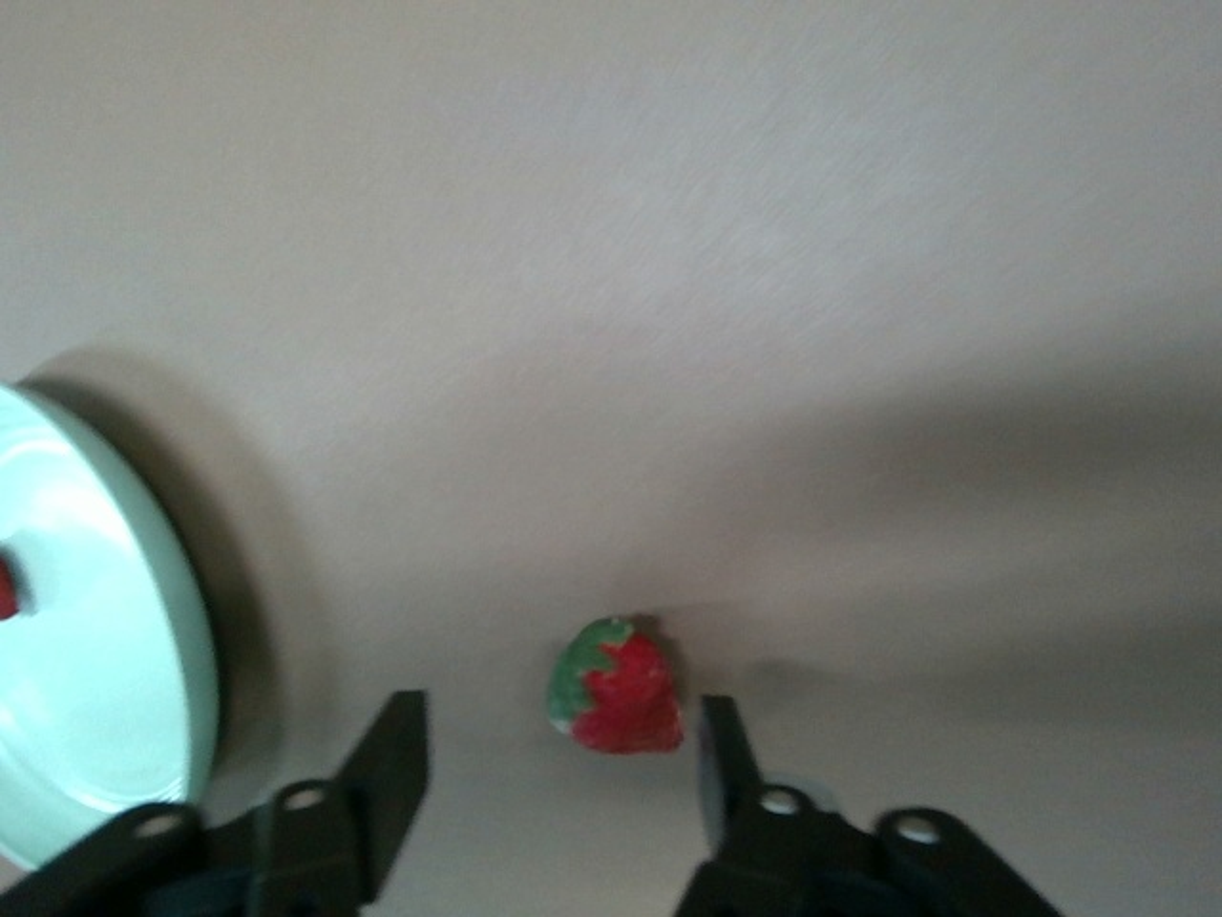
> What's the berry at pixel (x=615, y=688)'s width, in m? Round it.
0.03
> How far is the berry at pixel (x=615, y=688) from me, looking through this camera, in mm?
172
